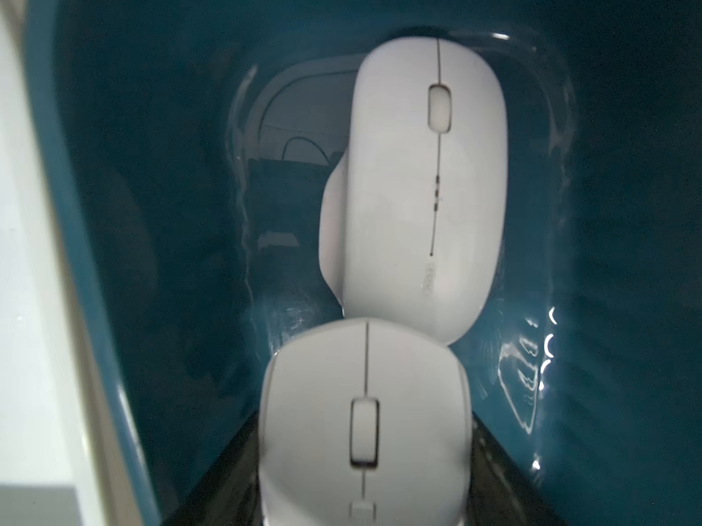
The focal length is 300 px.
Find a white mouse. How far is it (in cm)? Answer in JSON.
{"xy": [366, 415], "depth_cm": 7.8}
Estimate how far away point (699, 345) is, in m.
0.09
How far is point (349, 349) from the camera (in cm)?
8.1
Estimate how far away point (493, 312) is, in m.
0.14
